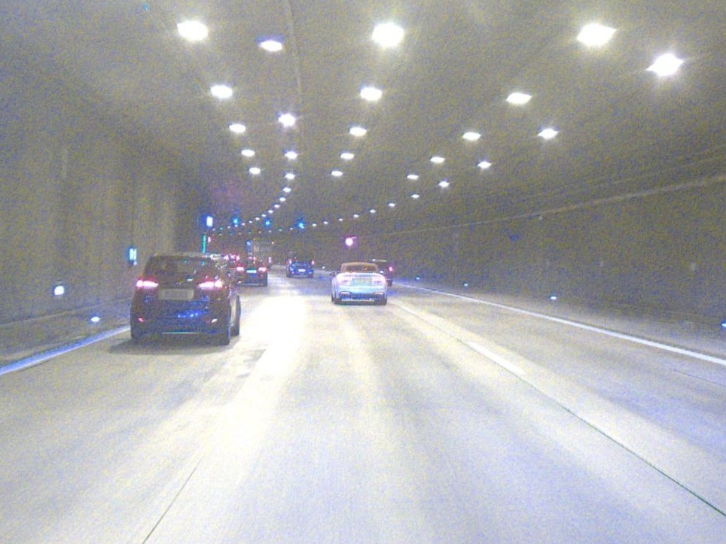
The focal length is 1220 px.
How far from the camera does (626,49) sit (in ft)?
66.5

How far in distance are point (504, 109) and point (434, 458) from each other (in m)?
20.3

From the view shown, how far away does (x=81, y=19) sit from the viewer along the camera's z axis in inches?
797

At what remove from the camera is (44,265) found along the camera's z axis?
25.6 metres

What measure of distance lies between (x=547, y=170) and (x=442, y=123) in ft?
46.2

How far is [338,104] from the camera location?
29462mm

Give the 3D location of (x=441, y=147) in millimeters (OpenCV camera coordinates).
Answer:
(2550, -3846, 39446)

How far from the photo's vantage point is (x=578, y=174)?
46.9 m

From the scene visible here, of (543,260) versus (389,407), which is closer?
(389,407)

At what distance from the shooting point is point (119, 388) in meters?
14.4

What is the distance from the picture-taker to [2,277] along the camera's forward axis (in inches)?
881

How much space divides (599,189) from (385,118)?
13262mm

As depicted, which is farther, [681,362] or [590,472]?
[681,362]

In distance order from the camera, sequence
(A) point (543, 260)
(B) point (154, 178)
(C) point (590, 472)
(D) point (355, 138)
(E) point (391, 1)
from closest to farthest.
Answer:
(C) point (590, 472), (E) point (391, 1), (D) point (355, 138), (B) point (154, 178), (A) point (543, 260)

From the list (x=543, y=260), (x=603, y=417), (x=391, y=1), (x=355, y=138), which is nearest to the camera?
(x=603, y=417)

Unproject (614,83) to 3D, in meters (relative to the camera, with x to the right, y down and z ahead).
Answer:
(4.99, -3.57, 24.04)

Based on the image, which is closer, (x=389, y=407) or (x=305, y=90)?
(x=389, y=407)

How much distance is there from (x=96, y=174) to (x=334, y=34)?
40.9 feet

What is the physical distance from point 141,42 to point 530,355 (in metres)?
8.86

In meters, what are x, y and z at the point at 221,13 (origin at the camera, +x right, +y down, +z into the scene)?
(-2.22, -3.87, 19.16)

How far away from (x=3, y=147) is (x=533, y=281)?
120 feet

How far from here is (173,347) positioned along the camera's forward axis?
2124 cm

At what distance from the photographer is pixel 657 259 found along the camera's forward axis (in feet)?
121
